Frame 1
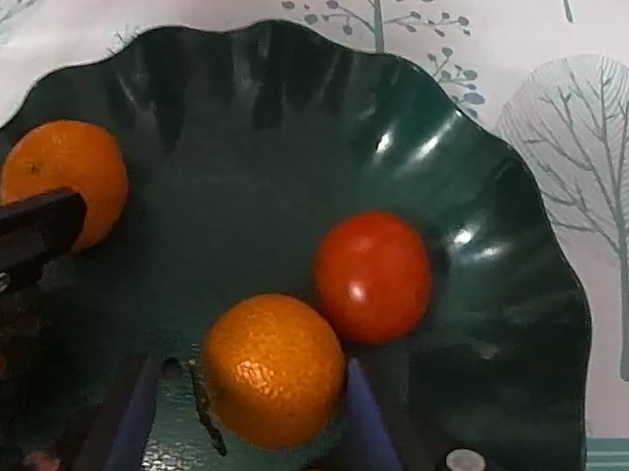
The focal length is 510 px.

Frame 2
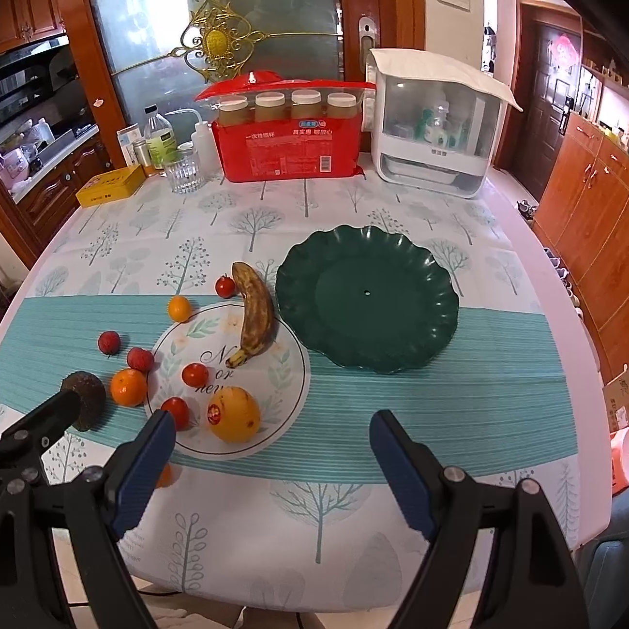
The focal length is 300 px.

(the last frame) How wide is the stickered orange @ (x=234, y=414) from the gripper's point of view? approx. 51 mm
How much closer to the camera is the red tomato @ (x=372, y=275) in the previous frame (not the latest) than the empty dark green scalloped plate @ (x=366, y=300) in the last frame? 234 mm
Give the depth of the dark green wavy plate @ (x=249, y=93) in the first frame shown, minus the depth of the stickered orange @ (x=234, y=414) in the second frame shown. -87 mm
